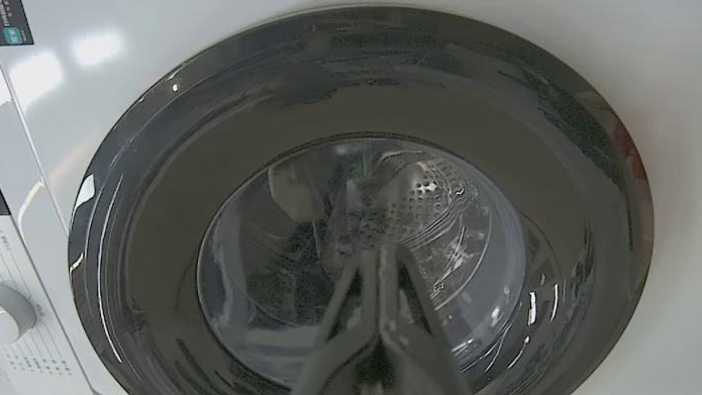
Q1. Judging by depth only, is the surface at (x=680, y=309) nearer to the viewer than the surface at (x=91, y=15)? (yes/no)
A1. No.

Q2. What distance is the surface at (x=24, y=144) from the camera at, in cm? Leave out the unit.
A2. 43.3

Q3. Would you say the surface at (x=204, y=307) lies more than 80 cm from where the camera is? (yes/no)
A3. No.

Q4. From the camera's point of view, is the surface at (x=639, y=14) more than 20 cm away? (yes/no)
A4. Yes.

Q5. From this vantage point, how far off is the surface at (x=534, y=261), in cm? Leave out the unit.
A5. 46.0

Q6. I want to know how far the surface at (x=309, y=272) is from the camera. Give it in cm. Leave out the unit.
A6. 51.4

